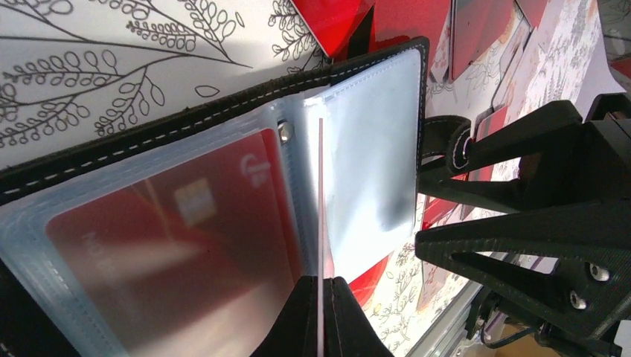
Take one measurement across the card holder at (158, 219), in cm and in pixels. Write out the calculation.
Physical size ≈ 13.5 cm
Edge pixels: (29, 294), (416, 165)
Size in pixels = √((416 − 29)² + (294 − 165)²) = 408 px
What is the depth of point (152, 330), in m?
0.084
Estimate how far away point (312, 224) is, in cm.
11.2
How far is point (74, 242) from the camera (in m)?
0.064
